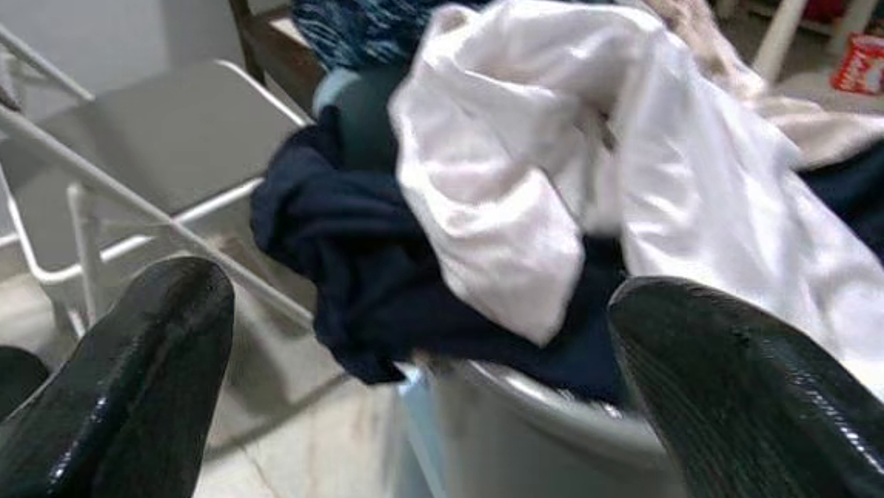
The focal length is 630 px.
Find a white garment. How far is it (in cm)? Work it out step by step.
Pixel: (553, 122)
Edge pixels: (401, 147), (832, 213)
Apparent size = √((832 − 401)² + (213 − 147)²) = 436 px
True size ≈ 25.1 cm
Depth = focal length × true size / apparent size = 630 × 25.1 / 436 = 36.3 cm
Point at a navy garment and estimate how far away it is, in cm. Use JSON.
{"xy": [362, 14], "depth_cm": 44.6}
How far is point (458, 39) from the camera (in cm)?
34.3
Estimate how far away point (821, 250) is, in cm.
34.8
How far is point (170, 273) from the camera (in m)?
0.090
